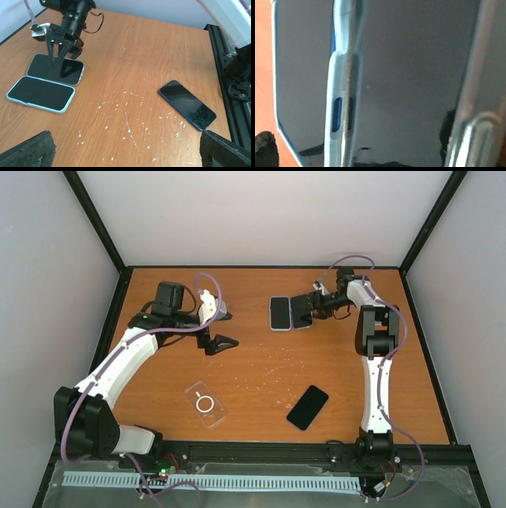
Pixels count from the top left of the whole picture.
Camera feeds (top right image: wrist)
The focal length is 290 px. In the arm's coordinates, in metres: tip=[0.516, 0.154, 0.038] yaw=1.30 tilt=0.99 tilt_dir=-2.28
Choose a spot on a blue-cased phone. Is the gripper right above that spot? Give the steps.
Blue-cased phone: pixel (305, 36)
Spot straight below the gripper: (389, 132)
Error right in the image ~ -0.060 m
Error up in the image ~ 0.030 m
Image right, in the arm's axes = (cos(yaw), sin(yaw)) = (cos(1.30), sin(1.30)) = (0.267, 0.964)
Image up, in the arm's axes = (-sin(yaw), cos(yaw)) = (-0.964, 0.267)
Move = error right * image right + error up * image up = -0.060 * (0.267, 0.964) + 0.030 * (-0.964, 0.267) = (-0.045, -0.050) m
Target = tip + move = (0.516, 0.154) + (-0.045, -0.050) = (0.471, 0.104) m
Length of the move = sqrt((-0.045)**2 + (-0.050)**2) = 0.067 m
Lined up (within 0.02 m)? 0.067 >= 0.02, so no
